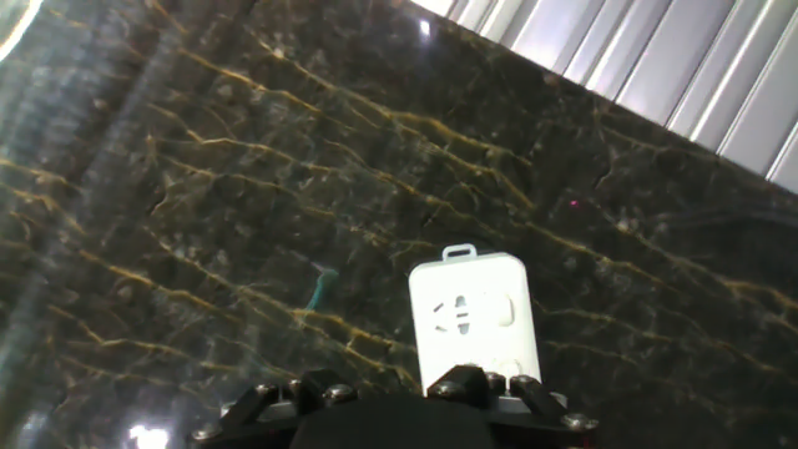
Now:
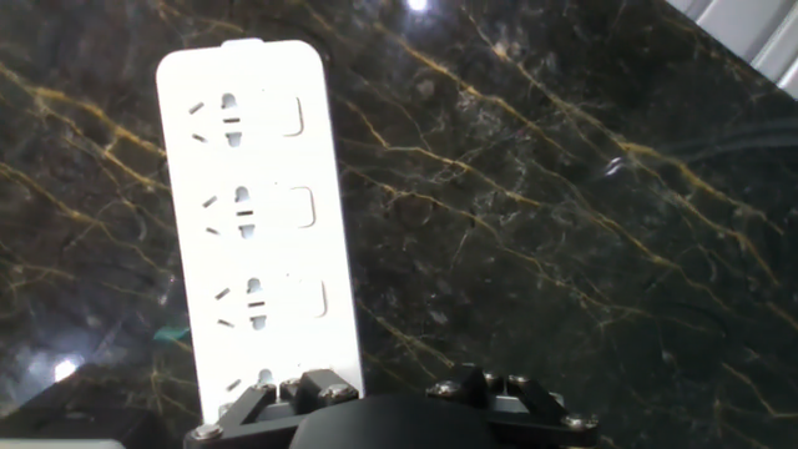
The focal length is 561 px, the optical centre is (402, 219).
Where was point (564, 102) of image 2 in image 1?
[677, 257]
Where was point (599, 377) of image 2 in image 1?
out of view
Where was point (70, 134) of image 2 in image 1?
[321, 339]
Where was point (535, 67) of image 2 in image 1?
[652, 235]
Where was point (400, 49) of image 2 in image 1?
[547, 237]
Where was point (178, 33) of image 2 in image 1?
[387, 254]
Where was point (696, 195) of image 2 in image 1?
[788, 313]
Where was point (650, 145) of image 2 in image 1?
[747, 279]
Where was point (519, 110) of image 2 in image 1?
[644, 269]
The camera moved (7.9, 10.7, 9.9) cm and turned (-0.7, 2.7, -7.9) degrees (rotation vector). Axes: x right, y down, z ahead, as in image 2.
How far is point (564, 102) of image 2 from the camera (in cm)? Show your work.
Match in image 1: (677, 257)
Lens distortion: small
Corrected for the turn = (677, 257) rotated by (0.7, -2.7, 7.9) degrees = (638, 284)
Shift in y = 284 − 102 = 182 px
Pixels from centre = 284 − 219 = 65 px
Depth = (focal length × move down − pixels from centre × move ahead) / shift = (561 × 10.7 − 65 × 9.9) / 182 = (6002.7 − 643.5) / 182 = 5359.2 / 182 = 29.4 cm
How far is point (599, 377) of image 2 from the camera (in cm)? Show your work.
Match in image 1: out of view, so can't triangulate
Depth ≈ 30.2 cm
